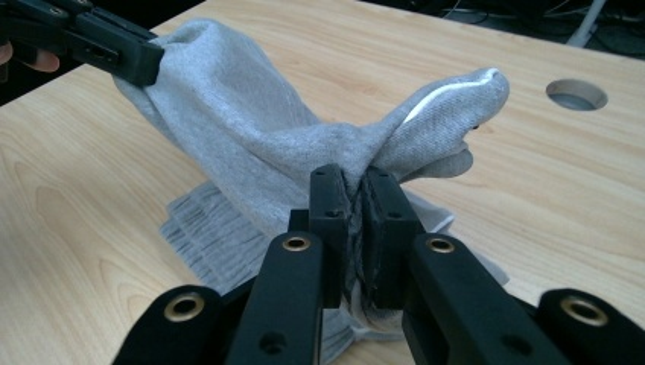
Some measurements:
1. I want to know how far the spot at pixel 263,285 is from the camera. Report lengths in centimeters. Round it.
It's about 6 cm away.
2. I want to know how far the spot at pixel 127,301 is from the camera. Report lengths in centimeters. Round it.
It's about 23 cm away.
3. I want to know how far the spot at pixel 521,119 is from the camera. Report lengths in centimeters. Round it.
It's about 30 cm away.
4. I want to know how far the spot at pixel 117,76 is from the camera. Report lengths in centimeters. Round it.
It's about 18 cm away.
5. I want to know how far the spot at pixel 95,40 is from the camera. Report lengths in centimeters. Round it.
It's about 17 cm away.
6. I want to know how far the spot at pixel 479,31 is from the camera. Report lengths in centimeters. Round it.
It's about 40 cm away.
